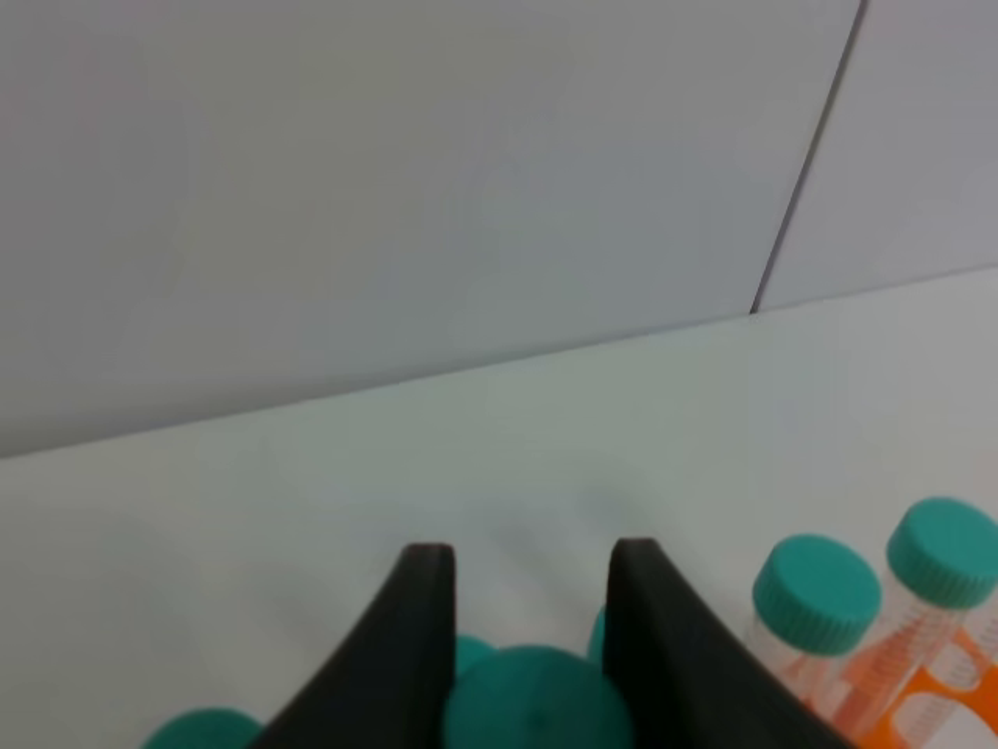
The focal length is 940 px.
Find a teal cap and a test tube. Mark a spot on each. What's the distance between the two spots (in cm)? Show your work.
Teal cap: at (816, 592), depth ≈ 18.5 cm
Test tube: at (941, 573), depth ≈ 19.7 cm
Offset in the image plane ≈ 3.0 cm
Depth offset = 19.7 − 18.5 = 1.2 cm
Distance = √(offset in the image plane² + depth offset²) = √(3.0² + 1.2²) = 3.2 cm
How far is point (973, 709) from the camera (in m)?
0.257
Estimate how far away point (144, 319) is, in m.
0.354
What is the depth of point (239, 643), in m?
0.310
